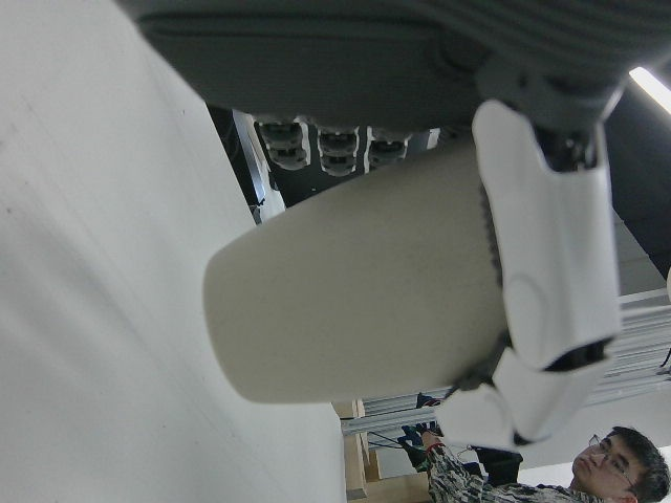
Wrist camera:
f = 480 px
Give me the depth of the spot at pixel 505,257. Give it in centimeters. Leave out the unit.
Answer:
8.3
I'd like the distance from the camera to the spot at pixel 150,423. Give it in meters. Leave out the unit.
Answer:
0.377
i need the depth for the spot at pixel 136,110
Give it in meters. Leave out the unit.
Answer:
0.453
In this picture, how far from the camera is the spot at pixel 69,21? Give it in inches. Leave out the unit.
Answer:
14.5
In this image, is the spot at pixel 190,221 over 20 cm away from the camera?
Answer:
Yes
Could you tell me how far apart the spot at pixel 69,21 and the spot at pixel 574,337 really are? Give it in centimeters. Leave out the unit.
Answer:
42.2
